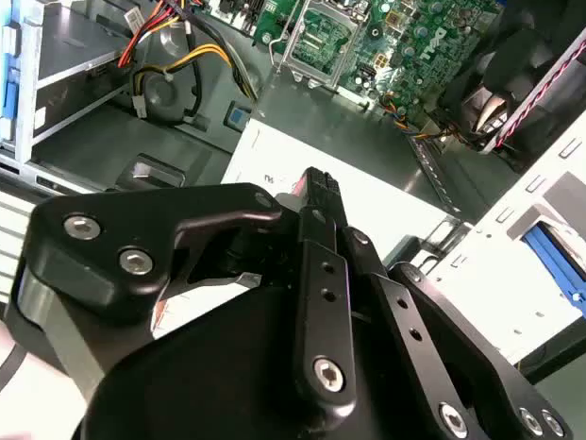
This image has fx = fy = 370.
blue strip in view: Yes.
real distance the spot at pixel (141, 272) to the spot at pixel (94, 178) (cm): 22.3
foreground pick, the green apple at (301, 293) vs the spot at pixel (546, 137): Not in this picture.
